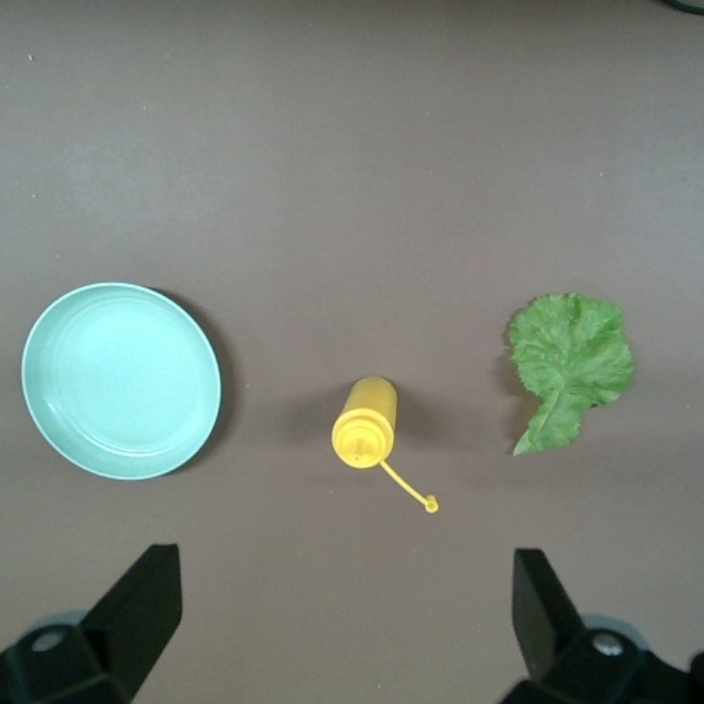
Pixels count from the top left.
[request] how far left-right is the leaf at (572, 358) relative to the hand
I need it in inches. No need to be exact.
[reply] 8 in right
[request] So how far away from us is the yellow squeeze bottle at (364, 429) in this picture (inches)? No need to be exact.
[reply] approx. 17 in
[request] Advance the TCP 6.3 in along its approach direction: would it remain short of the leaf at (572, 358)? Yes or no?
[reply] yes
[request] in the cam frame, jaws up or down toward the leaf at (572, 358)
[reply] up
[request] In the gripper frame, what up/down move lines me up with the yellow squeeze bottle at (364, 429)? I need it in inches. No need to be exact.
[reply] 1 in down
